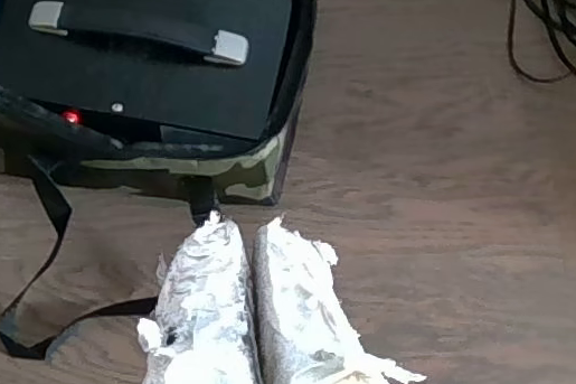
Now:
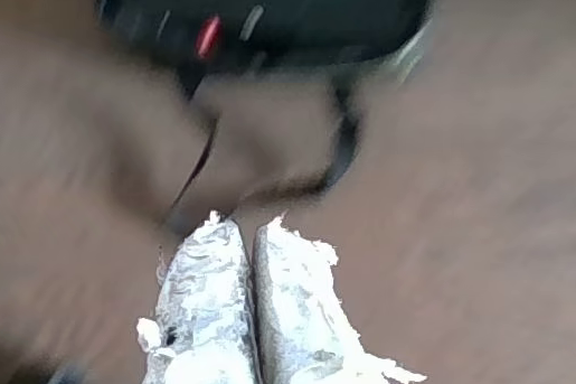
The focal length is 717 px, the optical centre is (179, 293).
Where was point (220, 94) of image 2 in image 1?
[74, 208]
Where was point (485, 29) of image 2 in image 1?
[334, 179]
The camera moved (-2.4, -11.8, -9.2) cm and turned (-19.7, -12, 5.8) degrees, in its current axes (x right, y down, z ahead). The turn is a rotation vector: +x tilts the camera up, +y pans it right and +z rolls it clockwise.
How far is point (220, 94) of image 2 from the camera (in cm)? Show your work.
In image 1: (74, 208)
Lens distortion: small
Corrected for the turn = (74, 208) rotated by (19.7, 12, -5.8) degrees = (201, -57)
Parallax in y = -57 − 94 = -151 px
Pixels from centre = -57 − 293 = -350 px
Depth = (focal length × move down − pixels from centre × move ahead) ÷ parallax = (717 × (-11.8) − (-350) × (-9.2)) ÷ (-151) = (-8460.6 − 3220) ÷ (-151) = -11680.6 ÷ (-151) = 77.4 cm
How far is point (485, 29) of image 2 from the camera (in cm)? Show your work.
In image 1: (334, 179)
Lens distortion: small
Corrected for the turn = (334, 179) rotated by (19.7, 12, -5.8) degrees = (507, -150)
Parallax in y = -150 − 29 = -179 px
Pixels from centre = -150 − 293 = -443 px
Depth = (focal length × move down − pixels from centre × move ahead) ÷ parallax = (717 × (-11.8) − (-443) × (-9.2)) ÷ (-179) = (-8460.6 − 4075.6) ÷ (-179) = -12536.2 ÷ (-179) = 70.0 cm
